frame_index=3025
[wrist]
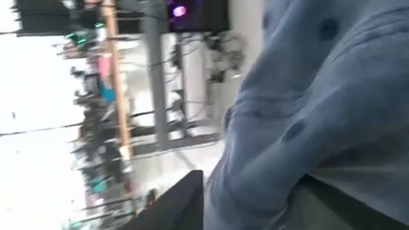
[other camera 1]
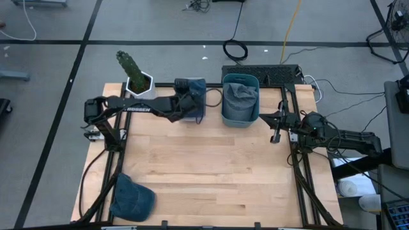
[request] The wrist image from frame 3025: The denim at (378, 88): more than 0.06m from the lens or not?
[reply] Yep.
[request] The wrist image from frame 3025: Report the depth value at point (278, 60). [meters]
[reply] I'd say 0.13m.
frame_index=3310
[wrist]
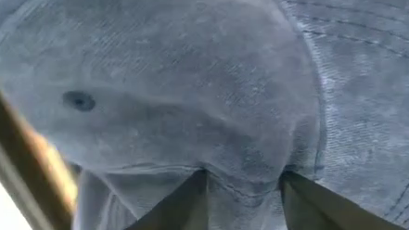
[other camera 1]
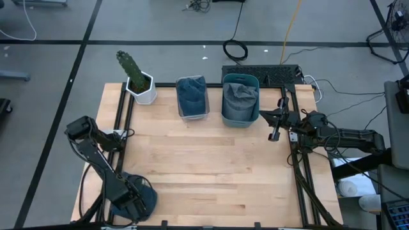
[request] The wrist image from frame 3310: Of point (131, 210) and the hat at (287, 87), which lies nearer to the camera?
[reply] Going with the hat at (287, 87).
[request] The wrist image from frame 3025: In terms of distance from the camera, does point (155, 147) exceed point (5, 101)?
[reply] Nope.
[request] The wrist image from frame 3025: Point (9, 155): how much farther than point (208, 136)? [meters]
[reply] 0.91m.
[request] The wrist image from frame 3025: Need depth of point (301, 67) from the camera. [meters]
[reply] That's 0.13m.
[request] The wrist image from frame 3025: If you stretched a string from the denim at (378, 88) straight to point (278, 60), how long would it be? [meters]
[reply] Around 0.05m.
